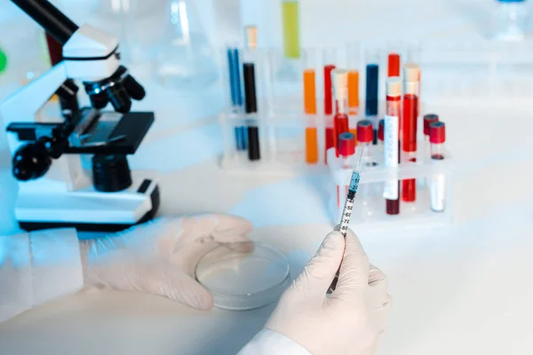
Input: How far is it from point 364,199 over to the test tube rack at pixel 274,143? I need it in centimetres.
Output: Straight line: 17.0 centimetres.
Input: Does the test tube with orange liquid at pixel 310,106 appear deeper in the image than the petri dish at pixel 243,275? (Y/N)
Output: Y.
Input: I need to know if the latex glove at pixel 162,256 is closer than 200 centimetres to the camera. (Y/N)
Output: Y.
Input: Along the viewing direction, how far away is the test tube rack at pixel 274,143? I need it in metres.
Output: I'd estimate 1.241 metres.
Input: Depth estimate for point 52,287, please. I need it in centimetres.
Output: Roughly 99.9 centimetres.
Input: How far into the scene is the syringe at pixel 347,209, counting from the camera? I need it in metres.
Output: The camera is 0.904 metres from the syringe at pixel 347,209.
